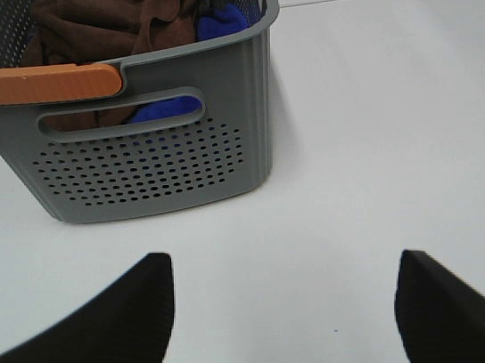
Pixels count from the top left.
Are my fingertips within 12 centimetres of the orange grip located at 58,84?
No.
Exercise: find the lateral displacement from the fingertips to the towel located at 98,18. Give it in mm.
181 millimetres left.
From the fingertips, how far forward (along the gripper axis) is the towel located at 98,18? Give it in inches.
Roughly 14.6 inches.
